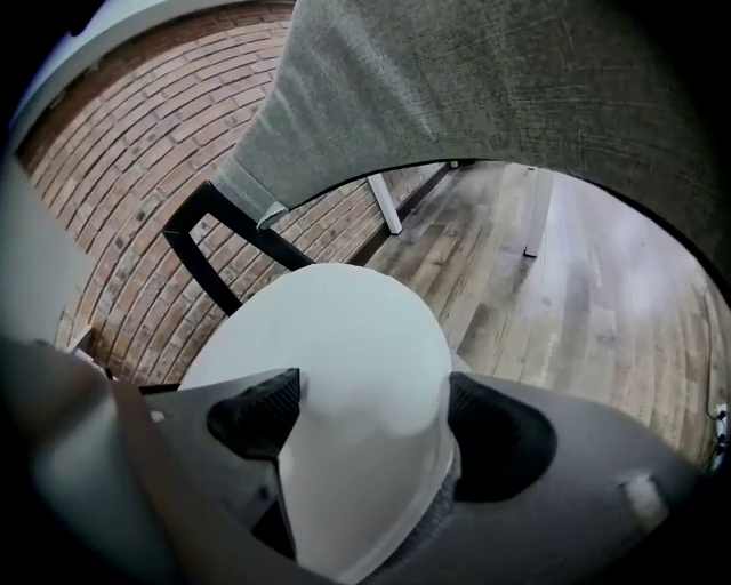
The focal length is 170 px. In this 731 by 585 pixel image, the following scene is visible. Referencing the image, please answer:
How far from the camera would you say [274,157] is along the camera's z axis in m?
0.161

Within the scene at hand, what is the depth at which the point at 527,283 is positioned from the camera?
1.642ft

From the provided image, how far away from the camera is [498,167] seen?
42.00 inches

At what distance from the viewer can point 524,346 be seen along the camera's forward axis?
15.67 inches

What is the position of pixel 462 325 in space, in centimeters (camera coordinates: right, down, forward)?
(31.6, 12.5, 53.0)

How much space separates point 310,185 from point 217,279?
8.49 inches

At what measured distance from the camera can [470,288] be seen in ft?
1.961

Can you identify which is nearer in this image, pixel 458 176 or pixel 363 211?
pixel 363 211

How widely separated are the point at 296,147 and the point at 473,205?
1.087 metres

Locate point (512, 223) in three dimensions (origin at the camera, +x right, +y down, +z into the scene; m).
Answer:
(0.729, -0.326, 0.689)

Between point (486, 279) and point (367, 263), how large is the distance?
582 millimetres

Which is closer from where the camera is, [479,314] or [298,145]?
[298,145]

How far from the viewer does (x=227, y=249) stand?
481mm

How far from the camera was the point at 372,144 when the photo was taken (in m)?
0.125

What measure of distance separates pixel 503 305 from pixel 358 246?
69.9 centimetres

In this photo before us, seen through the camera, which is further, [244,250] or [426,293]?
[426,293]

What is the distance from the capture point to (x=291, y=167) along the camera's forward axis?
170mm
